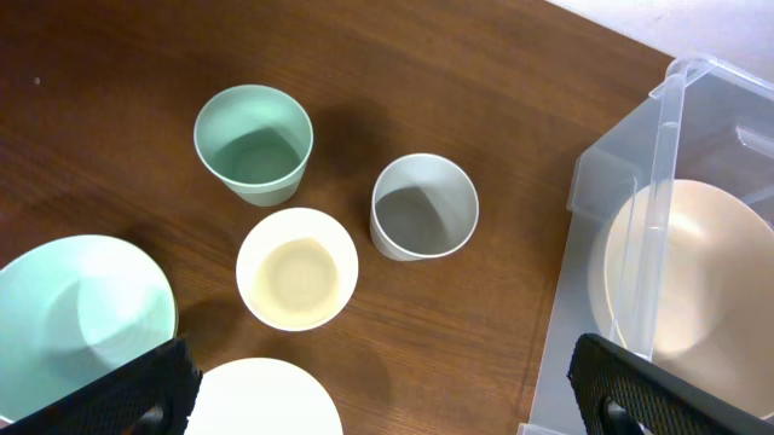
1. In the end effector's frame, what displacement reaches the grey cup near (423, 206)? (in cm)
Using the gripper's own axes, the move from the fingertips to the grey cup near (423, 206) is 3.3 cm to the right, 7.3 cm down and 25.2 cm forward.
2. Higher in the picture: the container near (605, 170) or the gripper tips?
In the picture, the container near (605, 170) appears higher than the gripper tips.
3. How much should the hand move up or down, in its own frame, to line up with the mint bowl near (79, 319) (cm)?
For the arm to point straight at the mint bowl near (79, 319), its up/down shift in the tool frame is 12.4 cm down.
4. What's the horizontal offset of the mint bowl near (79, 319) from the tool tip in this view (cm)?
23.1 cm to the left.
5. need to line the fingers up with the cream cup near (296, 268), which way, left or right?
That's left.
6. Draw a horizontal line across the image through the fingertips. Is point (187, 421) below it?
Yes.
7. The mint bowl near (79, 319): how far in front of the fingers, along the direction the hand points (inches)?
Approx. 6.2 in.
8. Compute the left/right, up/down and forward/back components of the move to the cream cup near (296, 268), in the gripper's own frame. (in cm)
Shift 7.5 cm to the left, 10.9 cm down and 20.3 cm forward.
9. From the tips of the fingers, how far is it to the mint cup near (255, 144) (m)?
0.284 m, roughly.
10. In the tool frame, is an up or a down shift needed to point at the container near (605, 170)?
For pointing at the container near (605, 170), the required vertical shift in the end effector's frame is down.
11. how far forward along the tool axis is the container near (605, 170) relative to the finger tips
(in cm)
About 25.9 cm, forward only.
